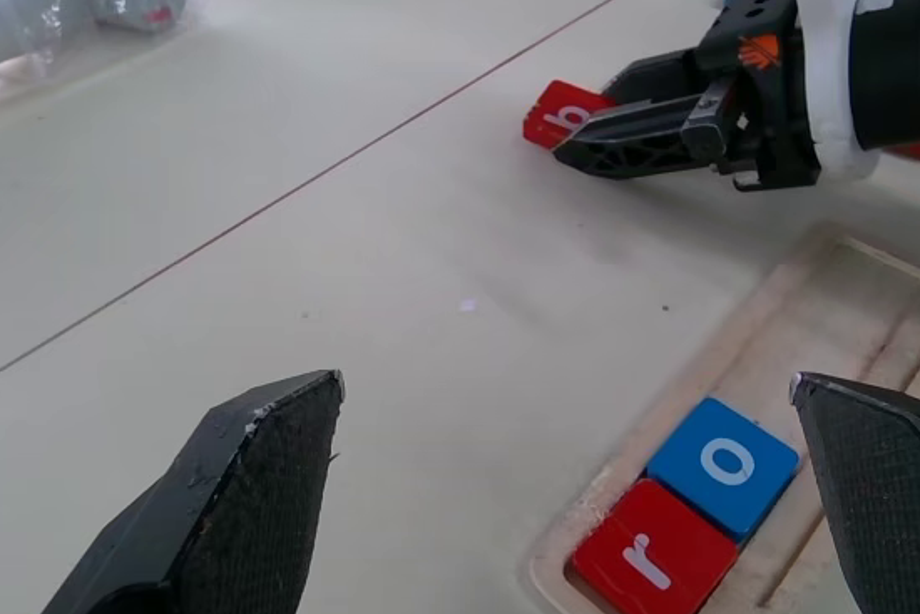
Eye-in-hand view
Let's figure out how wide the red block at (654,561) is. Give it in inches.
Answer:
approx. 1.2 inches
